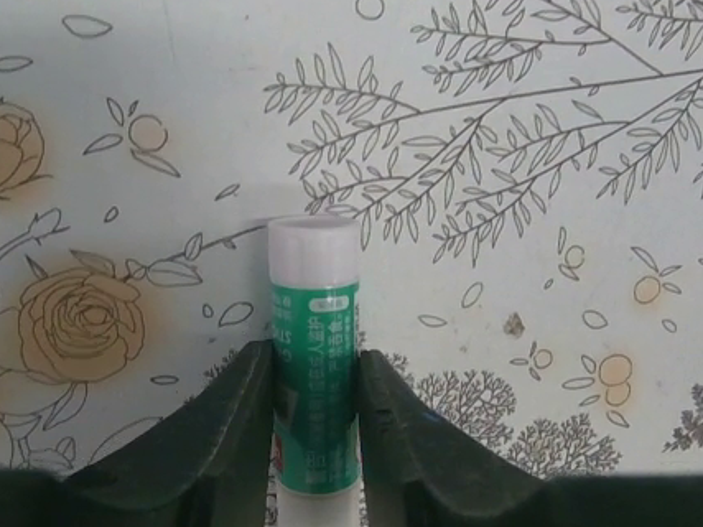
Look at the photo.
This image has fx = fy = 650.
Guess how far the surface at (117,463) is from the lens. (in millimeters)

78 mm

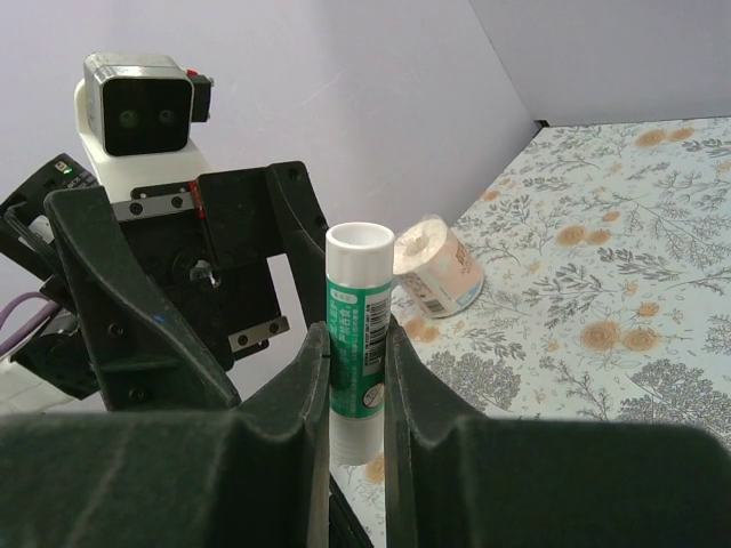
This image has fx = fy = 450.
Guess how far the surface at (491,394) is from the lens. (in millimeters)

526 mm

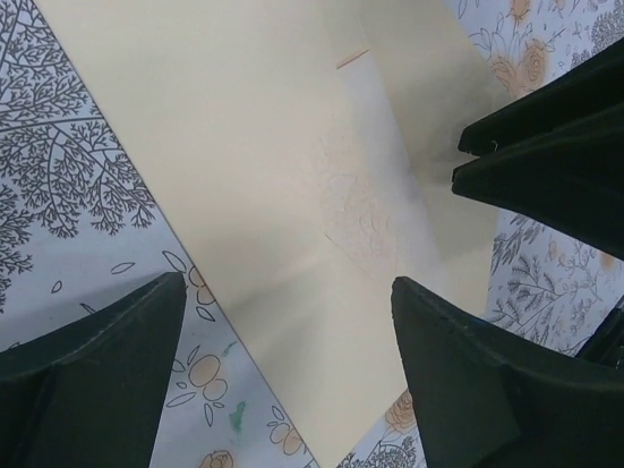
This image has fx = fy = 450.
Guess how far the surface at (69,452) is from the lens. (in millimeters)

72 mm

